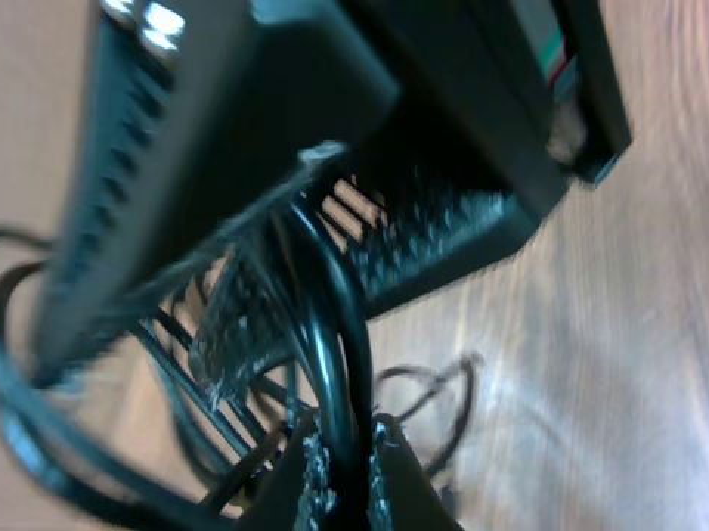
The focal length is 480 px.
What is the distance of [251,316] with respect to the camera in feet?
0.346

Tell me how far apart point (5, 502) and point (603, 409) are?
0.526 metres

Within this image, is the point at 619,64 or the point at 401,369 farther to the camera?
the point at 619,64

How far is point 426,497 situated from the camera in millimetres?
61

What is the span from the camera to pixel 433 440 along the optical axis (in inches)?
14.83

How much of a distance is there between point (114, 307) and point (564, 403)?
0.348 metres

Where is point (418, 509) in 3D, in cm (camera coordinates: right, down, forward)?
(0.8, 3.0, 5.9)

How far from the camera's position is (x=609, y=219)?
39.1 centimetres

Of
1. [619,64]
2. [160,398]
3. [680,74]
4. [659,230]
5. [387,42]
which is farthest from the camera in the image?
[160,398]

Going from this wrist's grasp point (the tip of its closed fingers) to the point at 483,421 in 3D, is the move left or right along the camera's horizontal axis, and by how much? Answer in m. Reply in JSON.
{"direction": "right", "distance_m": 0.099}

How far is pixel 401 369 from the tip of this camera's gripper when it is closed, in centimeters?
32.6

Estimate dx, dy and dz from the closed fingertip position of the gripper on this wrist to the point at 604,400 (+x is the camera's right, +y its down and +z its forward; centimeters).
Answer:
(17.8, 6.2, 24.2)

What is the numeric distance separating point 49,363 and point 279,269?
4.3 centimetres

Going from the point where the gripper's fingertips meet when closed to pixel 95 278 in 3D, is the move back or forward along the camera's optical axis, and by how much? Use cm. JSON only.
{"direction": "back", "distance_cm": 2.5}

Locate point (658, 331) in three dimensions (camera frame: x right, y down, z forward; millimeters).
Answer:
(219, 47, 340)

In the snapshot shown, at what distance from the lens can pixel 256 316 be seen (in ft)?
0.344

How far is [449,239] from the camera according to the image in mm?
86

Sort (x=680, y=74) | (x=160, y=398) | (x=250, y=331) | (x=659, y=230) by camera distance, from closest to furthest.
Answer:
(x=250, y=331) < (x=659, y=230) < (x=680, y=74) < (x=160, y=398)

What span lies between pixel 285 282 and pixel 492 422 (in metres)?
0.315

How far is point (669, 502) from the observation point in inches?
11.68

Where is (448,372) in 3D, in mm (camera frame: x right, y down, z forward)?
(77, 88, 394)

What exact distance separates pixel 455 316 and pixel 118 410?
1.285ft

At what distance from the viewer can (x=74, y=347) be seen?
0.076 meters

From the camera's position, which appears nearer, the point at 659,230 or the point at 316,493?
the point at 316,493

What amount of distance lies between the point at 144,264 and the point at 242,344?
4.5 cm

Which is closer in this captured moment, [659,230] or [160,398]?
[659,230]

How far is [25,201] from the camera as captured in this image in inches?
18.09
